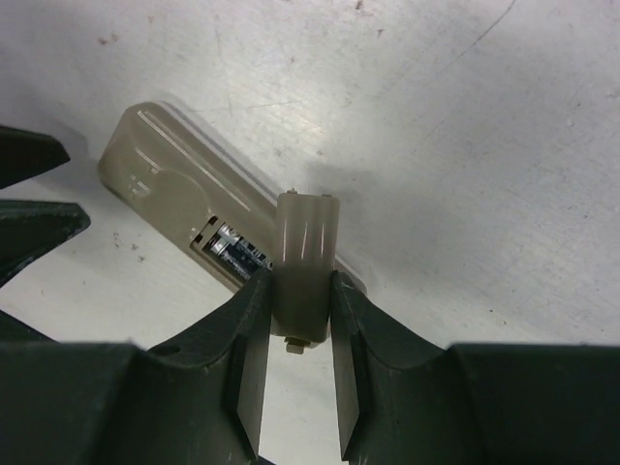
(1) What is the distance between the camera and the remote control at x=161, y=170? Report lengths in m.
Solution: 0.155 metres
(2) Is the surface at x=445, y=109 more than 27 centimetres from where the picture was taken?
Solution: No
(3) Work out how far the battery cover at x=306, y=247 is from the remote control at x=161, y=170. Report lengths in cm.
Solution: 6.9 centimetres
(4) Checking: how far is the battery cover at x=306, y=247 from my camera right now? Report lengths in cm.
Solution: 14.0 centimetres
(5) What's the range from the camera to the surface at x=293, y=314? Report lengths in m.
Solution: 0.143 metres
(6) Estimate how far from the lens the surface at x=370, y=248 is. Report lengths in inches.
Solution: 6.8 inches
